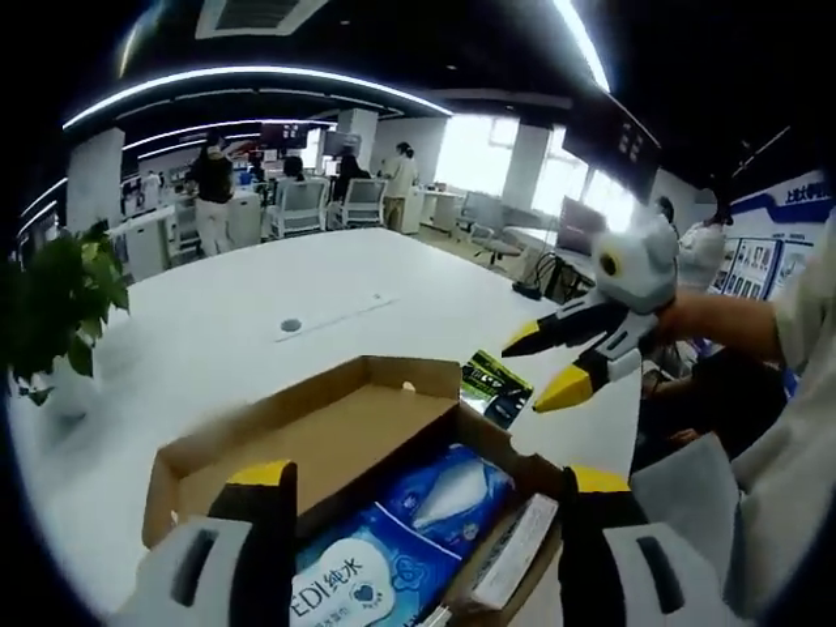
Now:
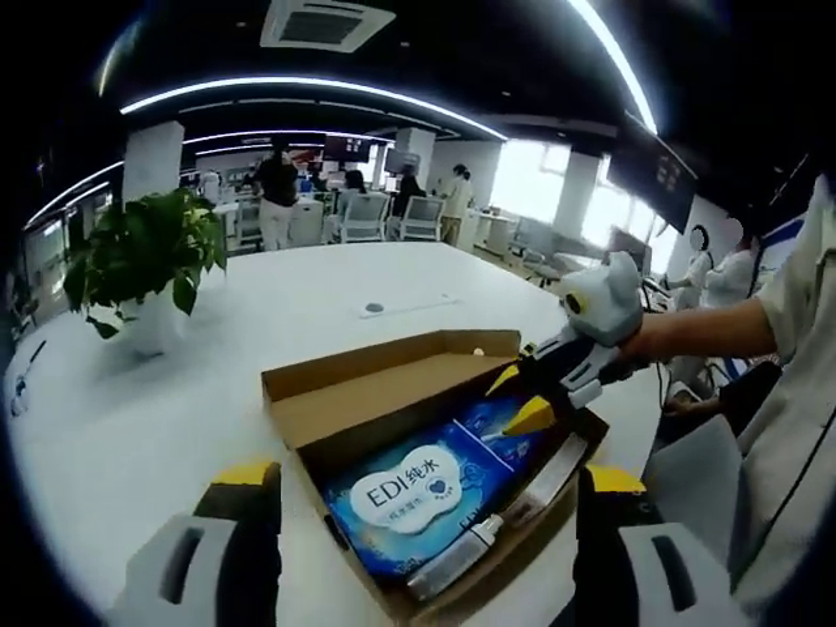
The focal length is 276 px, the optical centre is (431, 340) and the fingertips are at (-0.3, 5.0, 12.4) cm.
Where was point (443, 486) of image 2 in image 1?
[370, 592]
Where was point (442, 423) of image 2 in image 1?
[360, 511]
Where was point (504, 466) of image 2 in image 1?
[447, 555]
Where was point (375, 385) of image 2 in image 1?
[289, 444]
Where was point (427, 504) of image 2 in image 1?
[355, 615]
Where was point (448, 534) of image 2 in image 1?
out of view
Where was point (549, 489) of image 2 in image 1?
[502, 590]
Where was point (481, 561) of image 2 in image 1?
out of view
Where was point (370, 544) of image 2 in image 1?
out of view
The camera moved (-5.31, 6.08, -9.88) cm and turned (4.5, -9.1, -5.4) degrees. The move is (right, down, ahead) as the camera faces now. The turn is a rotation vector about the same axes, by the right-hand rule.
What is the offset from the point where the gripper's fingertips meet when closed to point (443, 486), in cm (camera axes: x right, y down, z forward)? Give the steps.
Same point in image 1: (370, 592)
Lens distortion: too large to triangulate
Estimated depth ~ 22.8 cm
Right of the camera ~ 1.1 cm
Down from the camera ~ 13.3 cm
From the fingertips = (right, down, depth) - fingertips = (1.1, 13.3, 22.8) - (-0.3, 5.0, 12.4) = (1.4, 8.3, 10.4) cm
Between the fingers? no
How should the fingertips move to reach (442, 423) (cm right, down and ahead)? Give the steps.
Same point in image 1: (360, 511)
Lens distortion: too large to triangulate
Estimated depth ~ 28.7 cm
Right of the camera ~ 1.2 cm
Down from the camera ~ 8.9 cm
From the fingertips = (right, down, depth) - fingertips = (1.2, 8.9, 28.7) - (-0.3, 5.0, 12.4) = (1.5, 3.9, 16.3) cm
Between the fingers? no
